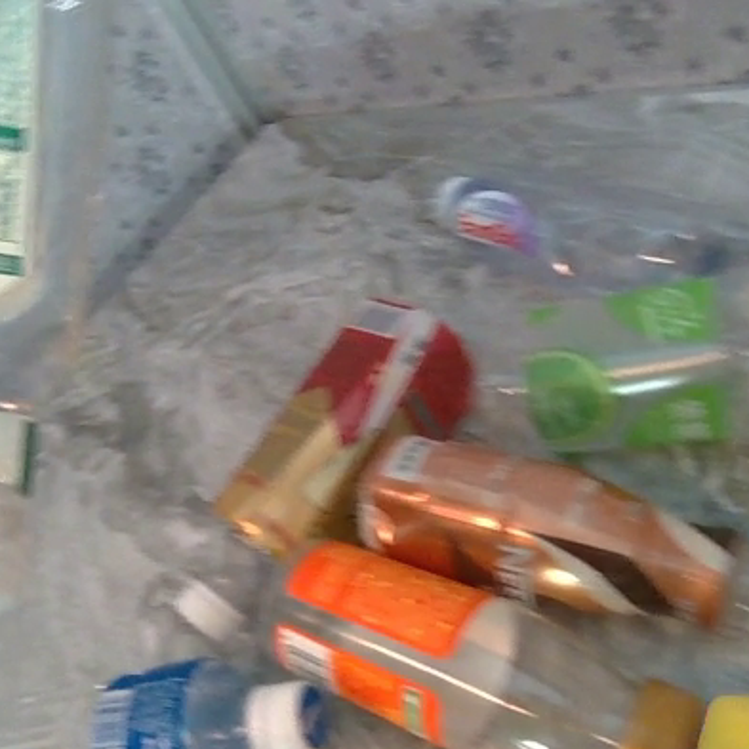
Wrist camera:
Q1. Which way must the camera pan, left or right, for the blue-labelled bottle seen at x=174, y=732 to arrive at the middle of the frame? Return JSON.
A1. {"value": "left"}

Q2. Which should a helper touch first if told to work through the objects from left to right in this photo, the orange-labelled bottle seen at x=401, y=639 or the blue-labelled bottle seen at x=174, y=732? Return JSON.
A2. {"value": "the blue-labelled bottle"}

